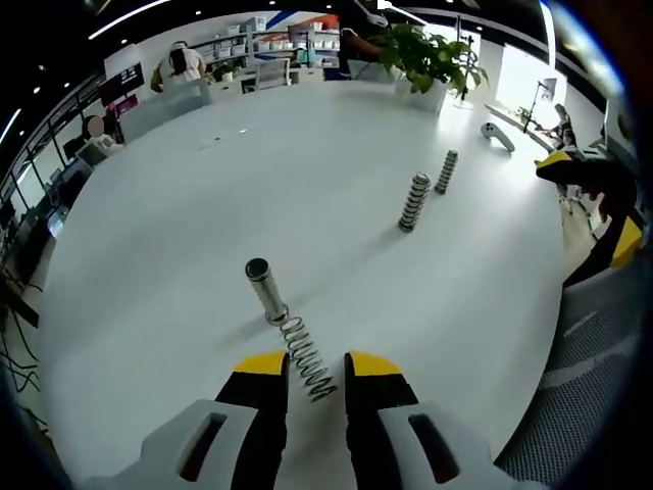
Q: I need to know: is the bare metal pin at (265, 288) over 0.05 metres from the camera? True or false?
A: True
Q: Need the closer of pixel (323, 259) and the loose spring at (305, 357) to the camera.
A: The loose spring at (305, 357)
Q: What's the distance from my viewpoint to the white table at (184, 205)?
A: 0.223 metres
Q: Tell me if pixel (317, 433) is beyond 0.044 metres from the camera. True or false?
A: True
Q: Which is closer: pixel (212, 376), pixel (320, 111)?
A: Pixel (212, 376)
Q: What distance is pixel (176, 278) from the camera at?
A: 0.160 metres
